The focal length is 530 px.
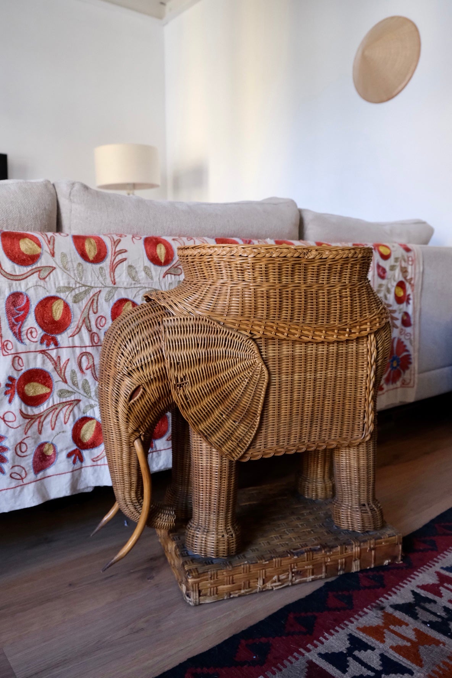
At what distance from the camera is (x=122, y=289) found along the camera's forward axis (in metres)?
1.10

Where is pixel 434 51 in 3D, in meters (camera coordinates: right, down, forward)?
(0.93, -1.28, 2.35)

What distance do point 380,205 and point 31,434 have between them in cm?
220

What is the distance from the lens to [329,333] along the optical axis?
882 millimetres

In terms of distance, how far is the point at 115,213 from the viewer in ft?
3.83

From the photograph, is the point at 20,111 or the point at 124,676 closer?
the point at 124,676

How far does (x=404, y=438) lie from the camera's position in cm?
177

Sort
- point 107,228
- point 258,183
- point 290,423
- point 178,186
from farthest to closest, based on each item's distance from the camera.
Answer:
point 178,186, point 258,183, point 107,228, point 290,423

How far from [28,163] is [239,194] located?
1.50 m

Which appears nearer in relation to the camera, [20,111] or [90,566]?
[90,566]

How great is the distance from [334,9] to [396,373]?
7.16 feet

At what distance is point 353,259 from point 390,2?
2282mm

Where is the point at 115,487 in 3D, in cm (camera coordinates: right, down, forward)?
(-17, 23, 83)

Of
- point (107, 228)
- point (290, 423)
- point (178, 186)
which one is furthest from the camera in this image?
point (178, 186)

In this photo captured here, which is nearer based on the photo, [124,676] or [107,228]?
[124,676]

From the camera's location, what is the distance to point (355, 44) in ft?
8.91

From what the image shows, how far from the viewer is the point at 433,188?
242cm

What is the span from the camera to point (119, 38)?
3998mm

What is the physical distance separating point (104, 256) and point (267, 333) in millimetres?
418

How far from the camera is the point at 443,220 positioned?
239 centimetres

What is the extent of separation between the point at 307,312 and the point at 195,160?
3.39m

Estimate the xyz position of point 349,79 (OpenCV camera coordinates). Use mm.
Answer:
(648, -1359, 2770)

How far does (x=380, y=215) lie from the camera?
267 cm
